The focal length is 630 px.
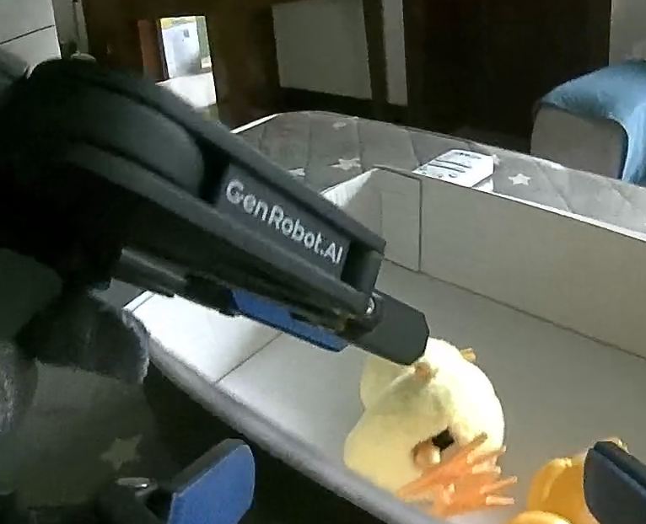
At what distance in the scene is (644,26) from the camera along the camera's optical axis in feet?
5.413

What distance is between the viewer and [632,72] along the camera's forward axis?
1256 millimetres

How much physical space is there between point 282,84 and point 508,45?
115.8cm

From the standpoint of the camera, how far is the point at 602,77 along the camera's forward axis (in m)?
1.239

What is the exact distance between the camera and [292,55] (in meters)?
2.801

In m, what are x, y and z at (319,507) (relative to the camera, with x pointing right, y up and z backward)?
(-0.003, -0.096, -0.234)

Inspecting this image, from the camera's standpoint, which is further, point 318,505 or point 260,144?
point 260,144

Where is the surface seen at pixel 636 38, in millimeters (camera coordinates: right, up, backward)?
(946, 717, -1689)

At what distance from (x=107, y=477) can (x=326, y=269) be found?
0.191 meters

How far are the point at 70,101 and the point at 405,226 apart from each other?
0.290m

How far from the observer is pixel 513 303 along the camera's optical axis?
35.1 centimetres

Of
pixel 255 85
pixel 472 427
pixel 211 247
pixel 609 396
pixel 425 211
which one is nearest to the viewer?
pixel 211 247

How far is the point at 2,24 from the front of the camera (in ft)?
10.775

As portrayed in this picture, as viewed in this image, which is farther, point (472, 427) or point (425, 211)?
point (425, 211)

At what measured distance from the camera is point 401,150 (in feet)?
1.970

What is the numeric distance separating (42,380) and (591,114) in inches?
42.58

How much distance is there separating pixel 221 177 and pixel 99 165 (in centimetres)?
2.7

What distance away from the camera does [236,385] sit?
32.1cm

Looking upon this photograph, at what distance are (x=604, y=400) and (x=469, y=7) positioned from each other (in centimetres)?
227.1

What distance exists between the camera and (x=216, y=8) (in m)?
2.104

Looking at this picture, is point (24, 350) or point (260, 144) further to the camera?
point (260, 144)

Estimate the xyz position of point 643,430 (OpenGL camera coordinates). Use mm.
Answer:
(149, -79, -259)

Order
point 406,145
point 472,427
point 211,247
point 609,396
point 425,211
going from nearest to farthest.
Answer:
point 211,247
point 472,427
point 609,396
point 425,211
point 406,145
